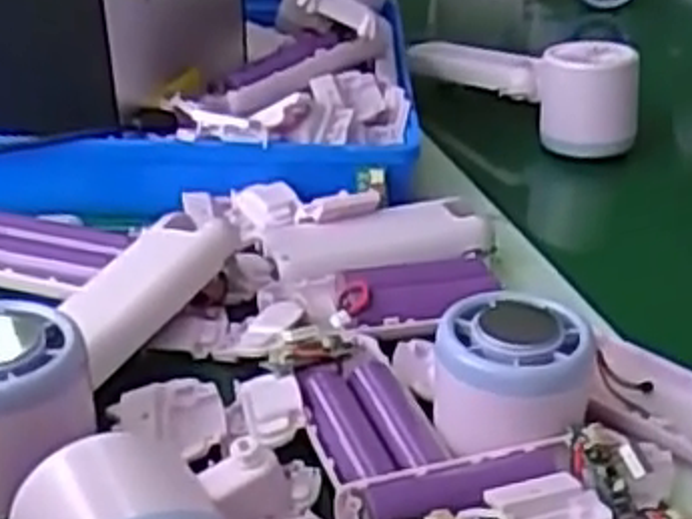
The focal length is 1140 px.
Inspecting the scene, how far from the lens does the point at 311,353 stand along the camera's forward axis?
1.471 feet

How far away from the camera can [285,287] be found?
1.637ft

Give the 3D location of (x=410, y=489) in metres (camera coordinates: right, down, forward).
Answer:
(0.021, 0.075, 0.369)

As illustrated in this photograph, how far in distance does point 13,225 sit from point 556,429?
0.869ft

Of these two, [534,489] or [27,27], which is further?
[27,27]

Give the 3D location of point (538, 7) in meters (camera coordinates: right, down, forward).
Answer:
(0.161, -0.209, 0.962)

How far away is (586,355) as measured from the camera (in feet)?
1.29

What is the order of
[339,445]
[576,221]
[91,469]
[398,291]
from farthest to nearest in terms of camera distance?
[576,221]
[398,291]
[339,445]
[91,469]

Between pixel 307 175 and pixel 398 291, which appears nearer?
pixel 398 291

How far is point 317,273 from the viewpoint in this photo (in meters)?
0.50

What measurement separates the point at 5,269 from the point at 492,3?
566mm

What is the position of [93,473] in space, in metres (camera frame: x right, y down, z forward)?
(-0.074, 0.063, 0.345)

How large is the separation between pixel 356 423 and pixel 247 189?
0.579 ft

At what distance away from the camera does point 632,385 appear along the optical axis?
17.58 inches

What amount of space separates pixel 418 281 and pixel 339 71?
0.16 metres

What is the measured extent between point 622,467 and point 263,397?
13.6 cm

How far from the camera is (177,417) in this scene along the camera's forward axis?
431 mm

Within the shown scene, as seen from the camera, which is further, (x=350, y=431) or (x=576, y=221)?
(x=576, y=221)

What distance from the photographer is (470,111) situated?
730 millimetres

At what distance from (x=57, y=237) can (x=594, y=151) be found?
30.2cm

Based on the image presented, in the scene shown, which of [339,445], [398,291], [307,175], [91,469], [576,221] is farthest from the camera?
[576,221]

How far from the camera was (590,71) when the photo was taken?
2.082 ft

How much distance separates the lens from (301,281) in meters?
0.50
